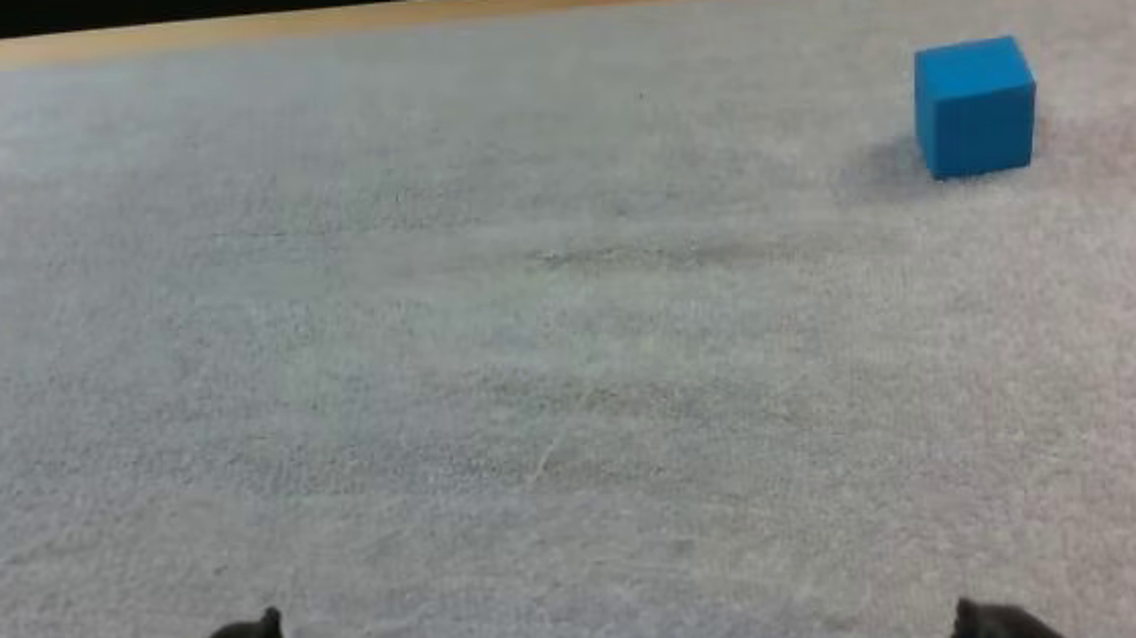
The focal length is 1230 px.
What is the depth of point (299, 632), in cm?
40.9
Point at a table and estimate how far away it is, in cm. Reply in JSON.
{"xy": [391, 29], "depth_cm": 72.5}
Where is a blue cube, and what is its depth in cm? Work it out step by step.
Location: (976, 104)
Opposite edges: (965, 44), (985, 172)
Size in pixels = √((985 − 965)² + (172 − 44)²) = 130 px
Real size ≈ 5.3 cm
Depth = focal length × real size ÷ size in pixels = 1230 × 5.3 ÷ 130 = 50.1 cm
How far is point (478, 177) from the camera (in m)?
0.588
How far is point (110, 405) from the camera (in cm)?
51.9
